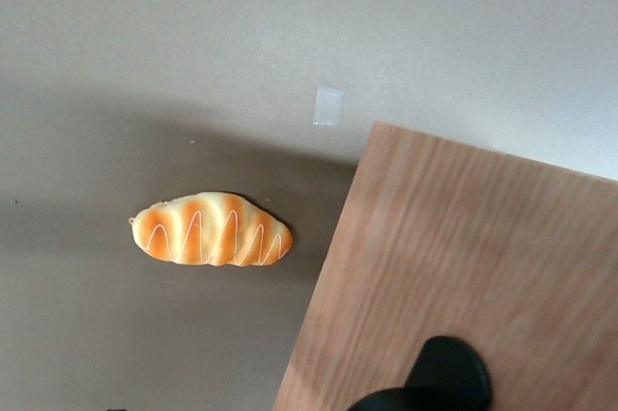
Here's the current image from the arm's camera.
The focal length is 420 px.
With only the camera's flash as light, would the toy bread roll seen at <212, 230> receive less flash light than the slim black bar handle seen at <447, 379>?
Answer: yes
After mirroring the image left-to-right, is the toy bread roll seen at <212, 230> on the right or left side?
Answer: right
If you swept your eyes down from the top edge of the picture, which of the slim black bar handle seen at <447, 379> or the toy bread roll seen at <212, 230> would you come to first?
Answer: the toy bread roll
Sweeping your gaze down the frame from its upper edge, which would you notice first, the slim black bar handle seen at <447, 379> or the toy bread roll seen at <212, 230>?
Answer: the toy bread roll
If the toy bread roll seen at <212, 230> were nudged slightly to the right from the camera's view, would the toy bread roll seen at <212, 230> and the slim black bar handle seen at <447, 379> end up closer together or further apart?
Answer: closer together
